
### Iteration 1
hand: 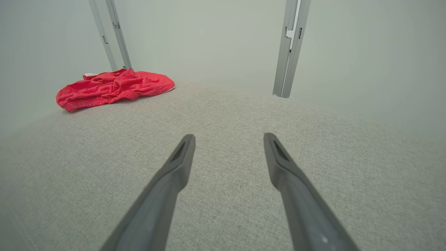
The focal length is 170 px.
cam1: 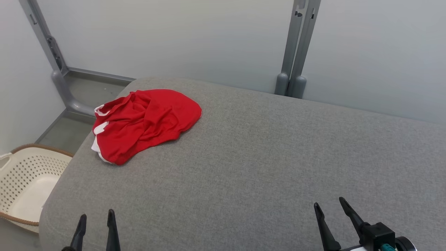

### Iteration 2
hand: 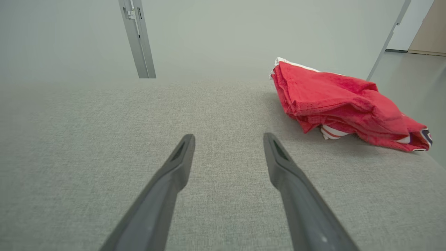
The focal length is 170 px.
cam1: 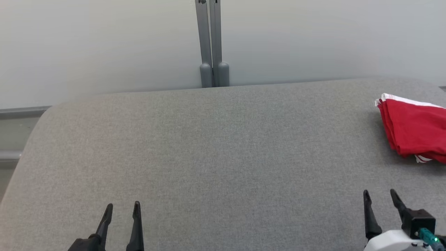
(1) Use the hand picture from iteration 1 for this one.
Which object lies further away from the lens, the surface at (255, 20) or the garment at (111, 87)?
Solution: The farther one is the surface at (255, 20).
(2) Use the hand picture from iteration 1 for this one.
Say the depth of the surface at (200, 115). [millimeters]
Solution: I'd estimate 345 millimetres.
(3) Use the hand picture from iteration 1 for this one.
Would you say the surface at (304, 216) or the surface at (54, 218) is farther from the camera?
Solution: The surface at (54, 218) sits farther back.
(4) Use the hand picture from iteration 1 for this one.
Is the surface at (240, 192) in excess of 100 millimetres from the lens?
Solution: Yes
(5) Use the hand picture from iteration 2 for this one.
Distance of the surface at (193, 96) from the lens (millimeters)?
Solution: Roughly 339 millimetres from the viewpoint.
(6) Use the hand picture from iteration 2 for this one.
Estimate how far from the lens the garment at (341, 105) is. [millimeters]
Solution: About 198 millimetres.
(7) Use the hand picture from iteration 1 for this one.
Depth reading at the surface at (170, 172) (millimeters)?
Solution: Around 79 millimetres.
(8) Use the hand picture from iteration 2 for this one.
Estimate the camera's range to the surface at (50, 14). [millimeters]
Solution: About 572 millimetres.
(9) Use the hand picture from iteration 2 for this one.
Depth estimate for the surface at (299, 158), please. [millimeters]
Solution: 224 millimetres, roughly.
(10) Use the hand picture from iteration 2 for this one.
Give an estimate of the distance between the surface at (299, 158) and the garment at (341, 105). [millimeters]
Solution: 81 millimetres or so.
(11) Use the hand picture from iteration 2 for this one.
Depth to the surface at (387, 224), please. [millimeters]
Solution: Depth: 166 millimetres.
